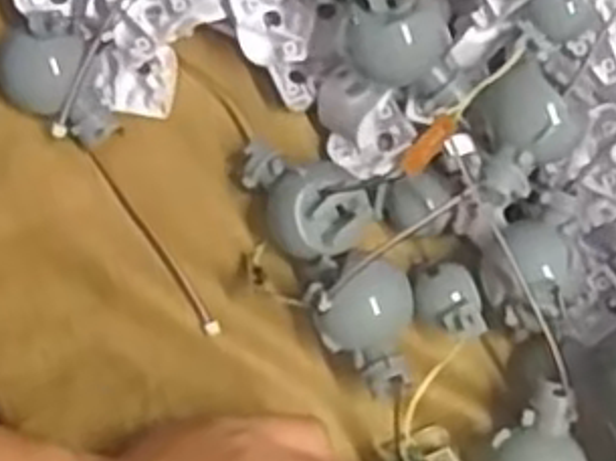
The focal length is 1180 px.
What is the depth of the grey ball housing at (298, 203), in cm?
43.0
